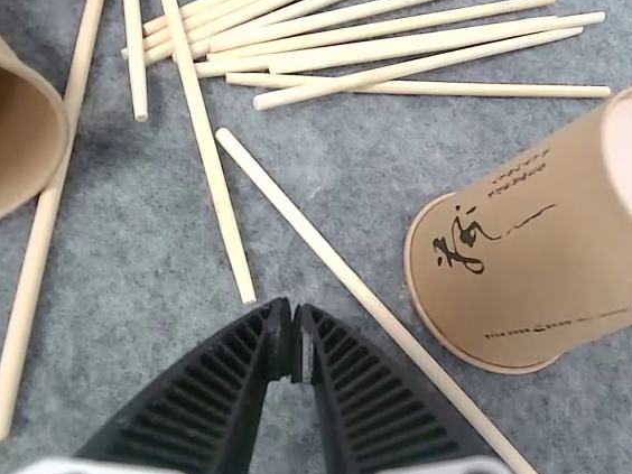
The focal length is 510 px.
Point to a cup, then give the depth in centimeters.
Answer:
(546, 252), 13.0 centimeters

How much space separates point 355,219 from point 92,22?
0.118 m

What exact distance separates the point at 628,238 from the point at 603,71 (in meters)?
0.175

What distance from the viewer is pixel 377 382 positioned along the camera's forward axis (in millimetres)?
101

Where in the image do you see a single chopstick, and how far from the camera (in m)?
[344,280], 0.176 m

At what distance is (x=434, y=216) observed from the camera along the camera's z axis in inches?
6.96

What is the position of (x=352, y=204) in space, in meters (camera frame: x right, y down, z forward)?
(0.014, -0.012, 0.191)

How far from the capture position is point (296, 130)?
0.195 metres

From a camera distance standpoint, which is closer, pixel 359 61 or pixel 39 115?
pixel 39 115

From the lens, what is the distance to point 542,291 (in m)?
0.136

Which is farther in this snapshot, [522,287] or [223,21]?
[223,21]

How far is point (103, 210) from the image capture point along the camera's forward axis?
6.61 inches

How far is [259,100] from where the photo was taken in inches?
7.21

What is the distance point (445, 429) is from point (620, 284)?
2.44 inches

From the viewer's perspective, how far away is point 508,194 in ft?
0.452

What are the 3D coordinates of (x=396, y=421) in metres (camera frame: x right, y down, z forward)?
(0.014, 0.032, 0.090)

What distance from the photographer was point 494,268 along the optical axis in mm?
146

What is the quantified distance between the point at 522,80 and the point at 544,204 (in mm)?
130
